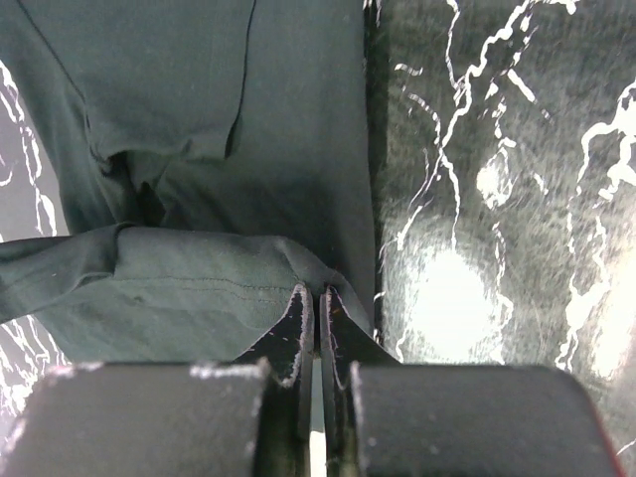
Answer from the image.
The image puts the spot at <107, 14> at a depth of 23 cm.
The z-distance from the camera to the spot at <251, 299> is 20 cm.
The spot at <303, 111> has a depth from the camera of 21 cm.
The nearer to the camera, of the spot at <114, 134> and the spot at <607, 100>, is the spot at <607, 100>.
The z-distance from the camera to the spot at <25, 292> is 24 cm.
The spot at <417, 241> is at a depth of 22 cm.
